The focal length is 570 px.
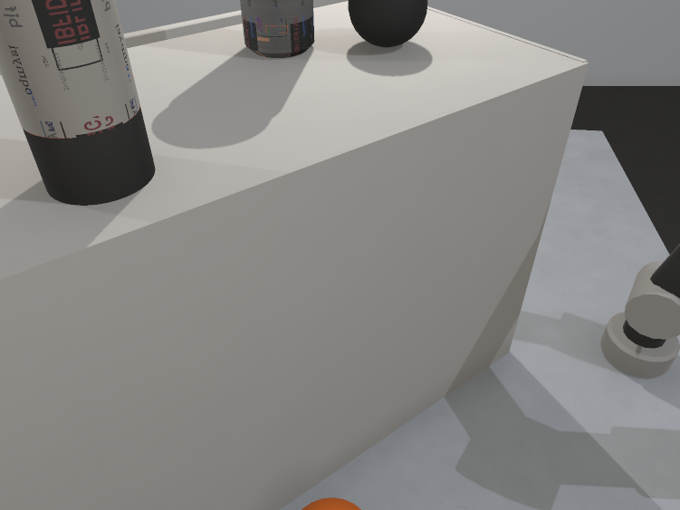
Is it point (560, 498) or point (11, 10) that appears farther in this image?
point (560, 498)

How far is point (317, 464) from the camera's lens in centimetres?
53.8

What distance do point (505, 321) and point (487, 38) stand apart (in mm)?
301

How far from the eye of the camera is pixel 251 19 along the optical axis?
45.4 cm

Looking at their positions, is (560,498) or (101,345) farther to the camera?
(560,498)

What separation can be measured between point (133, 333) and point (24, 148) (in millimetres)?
141

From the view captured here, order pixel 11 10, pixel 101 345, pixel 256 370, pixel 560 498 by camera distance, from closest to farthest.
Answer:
pixel 11 10 → pixel 101 345 → pixel 256 370 → pixel 560 498

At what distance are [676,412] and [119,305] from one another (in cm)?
59.9

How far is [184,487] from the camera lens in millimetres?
428

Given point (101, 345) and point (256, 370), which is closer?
point (101, 345)

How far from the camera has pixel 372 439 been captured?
583 mm

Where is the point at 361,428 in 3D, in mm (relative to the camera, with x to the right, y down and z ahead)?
(21, 169, 554)

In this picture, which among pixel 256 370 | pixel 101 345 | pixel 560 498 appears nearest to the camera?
pixel 101 345

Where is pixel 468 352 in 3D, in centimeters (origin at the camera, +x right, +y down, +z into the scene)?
(14.0, 10.6, 61.6)

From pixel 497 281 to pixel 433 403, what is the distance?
161 millimetres

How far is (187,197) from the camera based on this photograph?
0.31 m

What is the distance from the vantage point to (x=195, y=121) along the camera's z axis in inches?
15.02

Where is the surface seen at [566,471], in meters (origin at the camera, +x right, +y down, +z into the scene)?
(0.227, 0.217, 0.568)

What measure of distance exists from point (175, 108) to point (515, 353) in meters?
0.49

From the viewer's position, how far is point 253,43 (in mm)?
466

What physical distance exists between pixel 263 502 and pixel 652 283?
462 mm

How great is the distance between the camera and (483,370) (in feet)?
2.19

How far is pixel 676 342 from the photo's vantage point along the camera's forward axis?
0.65 meters
